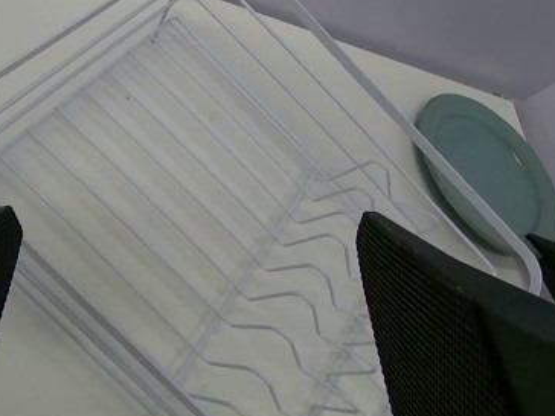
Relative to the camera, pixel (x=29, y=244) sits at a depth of 38.8 cm.
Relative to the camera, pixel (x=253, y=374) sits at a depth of 46.1 cm.
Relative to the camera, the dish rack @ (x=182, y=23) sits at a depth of 54.7 cm.
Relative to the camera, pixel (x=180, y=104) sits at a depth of 51.2 cm.
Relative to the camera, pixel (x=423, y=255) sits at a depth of 11.7 cm.
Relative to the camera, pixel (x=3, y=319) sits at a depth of 36.4 cm.
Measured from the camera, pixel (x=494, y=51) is 77.5 cm away.
